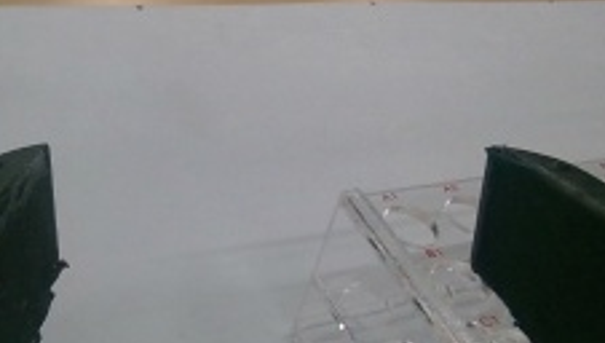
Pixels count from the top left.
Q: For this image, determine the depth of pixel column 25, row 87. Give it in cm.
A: 30.7 centimetres from the camera.
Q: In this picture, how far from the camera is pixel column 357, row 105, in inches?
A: Its depth is about 14.6 inches.
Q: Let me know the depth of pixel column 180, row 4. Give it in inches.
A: Roughly 18.5 inches.
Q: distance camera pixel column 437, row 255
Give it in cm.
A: Around 17.7 centimetres.
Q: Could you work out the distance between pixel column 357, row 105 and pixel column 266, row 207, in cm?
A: That's roughly 12.0 centimetres.
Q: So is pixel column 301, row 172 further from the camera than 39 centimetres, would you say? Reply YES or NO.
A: NO
